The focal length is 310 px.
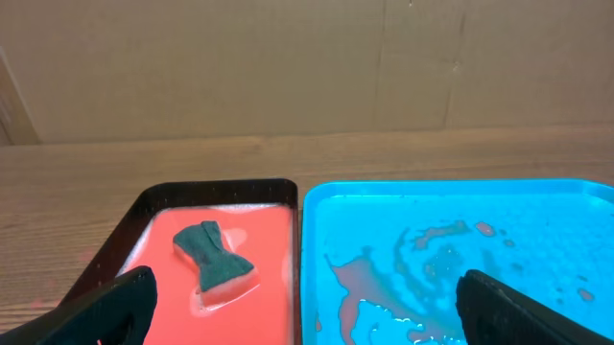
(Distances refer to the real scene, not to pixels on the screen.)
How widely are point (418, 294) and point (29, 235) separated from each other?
447 mm

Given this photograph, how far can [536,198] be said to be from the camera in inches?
16.20

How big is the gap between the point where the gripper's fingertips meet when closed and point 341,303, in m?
0.206

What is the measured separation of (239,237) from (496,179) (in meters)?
0.379

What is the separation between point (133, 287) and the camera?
0.083 meters

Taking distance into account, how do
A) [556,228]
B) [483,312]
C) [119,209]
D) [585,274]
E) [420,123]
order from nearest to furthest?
1. [483,312]
2. [585,274]
3. [556,228]
4. [119,209]
5. [420,123]

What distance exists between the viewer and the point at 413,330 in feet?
0.842

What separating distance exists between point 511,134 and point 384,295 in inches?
19.18

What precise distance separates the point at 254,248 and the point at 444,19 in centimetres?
49.7

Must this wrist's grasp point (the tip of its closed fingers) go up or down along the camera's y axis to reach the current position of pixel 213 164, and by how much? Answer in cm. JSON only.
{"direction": "up", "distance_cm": 4.9}

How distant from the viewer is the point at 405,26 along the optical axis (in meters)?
0.536

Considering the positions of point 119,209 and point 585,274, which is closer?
point 585,274

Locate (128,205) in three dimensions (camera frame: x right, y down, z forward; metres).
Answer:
(-0.243, 0.044, 0.420)

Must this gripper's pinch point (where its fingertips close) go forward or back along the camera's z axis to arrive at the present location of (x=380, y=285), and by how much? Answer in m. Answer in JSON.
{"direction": "forward", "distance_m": 0.202}

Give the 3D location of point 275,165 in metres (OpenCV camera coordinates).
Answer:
(-0.052, -0.013, 0.511)

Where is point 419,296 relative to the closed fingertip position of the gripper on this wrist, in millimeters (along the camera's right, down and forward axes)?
(104, 80, 190)

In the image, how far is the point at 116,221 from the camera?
39.1cm

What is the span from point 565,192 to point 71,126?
2.701 ft

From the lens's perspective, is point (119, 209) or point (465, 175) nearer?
point (119, 209)

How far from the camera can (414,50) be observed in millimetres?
557

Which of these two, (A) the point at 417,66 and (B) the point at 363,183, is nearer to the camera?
(B) the point at 363,183

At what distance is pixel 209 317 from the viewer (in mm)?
267

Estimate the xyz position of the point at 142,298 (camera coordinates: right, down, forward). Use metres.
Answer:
(-0.047, 0.036, 0.088)

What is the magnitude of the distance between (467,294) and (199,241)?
273 millimetres

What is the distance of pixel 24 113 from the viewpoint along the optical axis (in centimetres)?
56.7

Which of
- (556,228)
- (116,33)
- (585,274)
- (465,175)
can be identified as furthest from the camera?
(116,33)

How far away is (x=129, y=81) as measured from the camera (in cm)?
55.1
